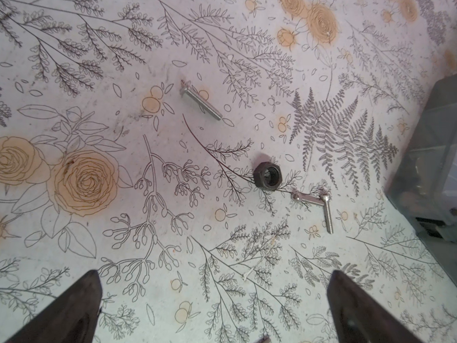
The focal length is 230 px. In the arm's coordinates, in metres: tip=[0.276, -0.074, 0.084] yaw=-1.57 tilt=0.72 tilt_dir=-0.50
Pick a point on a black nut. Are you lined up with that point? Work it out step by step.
Black nut: pixel (267, 176)
Where the gripper would land if it went straight down: (175, 239)
Error right in the picture ≈ 0.075 m
Error up in the picture ≈ 0.042 m
Picture right, in the arm's axes = (cos(yaw), sin(yaw)) = (cos(-1.57), sin(-1.57)) = (0.001, -1.000)
Picture up, in the arm's axes = (-sin(yaw), cos(yaw)) = (1.000, 0.001)
Move = error right × picture right + error up × picture up = 0.075 × (0.001, -1.000) + 0.042 × (1.000, 0.001) = (0.042, -0.075) m
New position = tip + move = (0.276, -0.074) + (0.042, -0.075) = (0.318, -0.149) m
Length of the move = √(0.042² + (-0.075)²) = 0.086 m
Lined up (within 0.02 m)? 0.086 ≥ 0.02, so no
